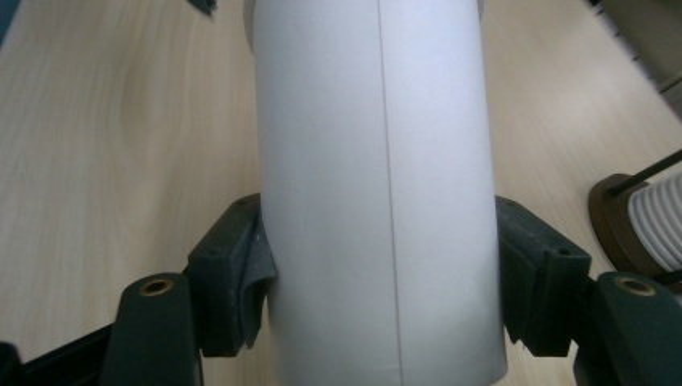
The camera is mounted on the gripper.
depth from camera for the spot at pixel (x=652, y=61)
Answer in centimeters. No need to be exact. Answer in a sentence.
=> Seen from the camera, the spot at pixel (x=652, y=61) lies at a depth of 137 centimeters.
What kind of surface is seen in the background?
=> It is a light surface with a wood-grain look.
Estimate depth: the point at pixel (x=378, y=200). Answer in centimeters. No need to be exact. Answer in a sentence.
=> By my estimate, the point at pixel (x=378, y=200) is 7 centimeters from the camera.
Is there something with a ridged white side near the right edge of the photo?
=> Yes, there is.
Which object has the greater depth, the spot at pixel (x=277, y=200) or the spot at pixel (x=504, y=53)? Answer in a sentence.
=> Comparing how far the spot at pixel (x=277, y=200) and the spot at pixel (x=504, y=53) are from the camera, the farther is the spot at pixel (x=504, y=53).
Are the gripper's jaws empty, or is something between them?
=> A white, rounded object with a seam line down it is between the jaws.
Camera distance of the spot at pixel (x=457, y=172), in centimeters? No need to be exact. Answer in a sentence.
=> The range from the camera to the spot at pixel (x=457, y=172) is 7 centimeters.
